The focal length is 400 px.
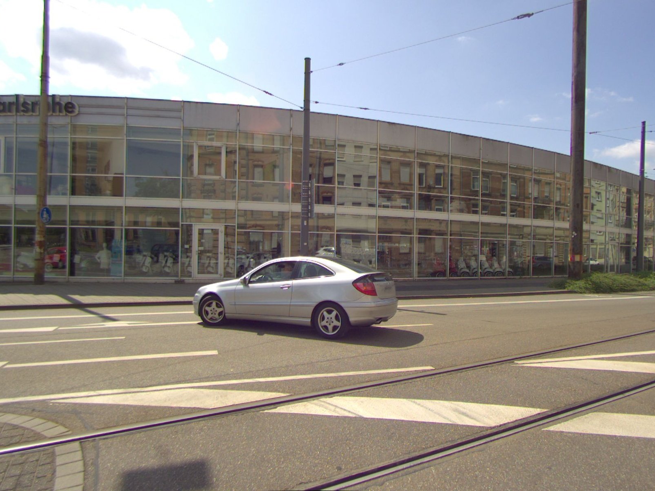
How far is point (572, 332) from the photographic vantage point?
7315 millimetres

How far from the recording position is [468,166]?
79.9ft

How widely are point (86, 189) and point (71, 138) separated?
8.49ft

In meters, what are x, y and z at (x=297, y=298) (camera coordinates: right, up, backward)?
(-0.54, -0.90, -7.17)

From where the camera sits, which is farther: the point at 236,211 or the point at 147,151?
the point at 147,151

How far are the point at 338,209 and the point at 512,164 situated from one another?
11.8 m

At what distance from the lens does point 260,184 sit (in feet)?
55.2

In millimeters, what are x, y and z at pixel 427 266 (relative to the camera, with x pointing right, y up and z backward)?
(5002, -1006, -20467)

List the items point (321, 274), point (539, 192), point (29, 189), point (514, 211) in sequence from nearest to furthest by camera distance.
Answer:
point (321, 274), point (29, 189), point (514, 211), point (539, 192)

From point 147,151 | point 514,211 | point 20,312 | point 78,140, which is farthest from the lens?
point 514,211

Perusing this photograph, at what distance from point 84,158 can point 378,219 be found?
1701 cm

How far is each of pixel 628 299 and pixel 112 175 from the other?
18.8m

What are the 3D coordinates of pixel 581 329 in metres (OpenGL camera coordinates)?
(4.75, -1.51, -7.66)

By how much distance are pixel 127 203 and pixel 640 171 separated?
33.7 meters

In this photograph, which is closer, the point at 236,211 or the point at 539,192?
the point at 236,211

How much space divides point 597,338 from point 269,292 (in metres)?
5.70

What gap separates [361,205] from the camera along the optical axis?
1820 centimetres

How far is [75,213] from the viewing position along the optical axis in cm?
1691

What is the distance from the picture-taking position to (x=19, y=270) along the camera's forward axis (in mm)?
15612

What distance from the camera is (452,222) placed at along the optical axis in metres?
21.8

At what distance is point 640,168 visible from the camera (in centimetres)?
2982

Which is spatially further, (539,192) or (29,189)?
(539,192)

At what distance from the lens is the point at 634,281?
18.9 m
